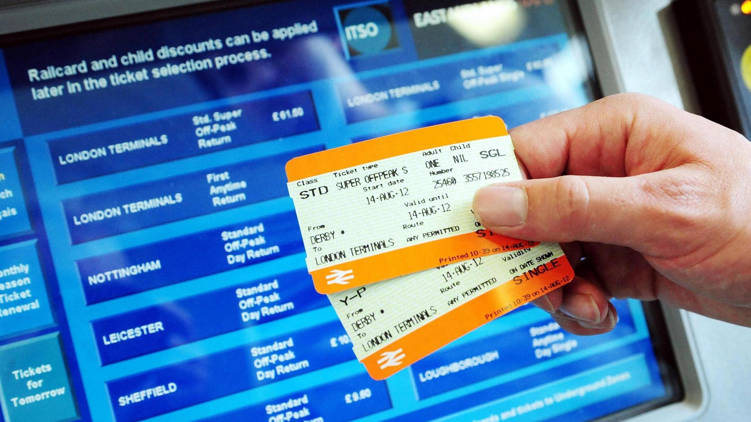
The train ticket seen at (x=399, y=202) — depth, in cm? 24.8 cm
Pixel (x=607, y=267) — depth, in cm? 32.4 cm
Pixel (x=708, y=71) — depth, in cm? 34.4 cm
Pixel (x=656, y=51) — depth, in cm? 35.0 cm
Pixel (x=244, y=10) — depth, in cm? 32.2 cm
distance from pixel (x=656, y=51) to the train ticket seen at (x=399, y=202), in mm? 192 mm
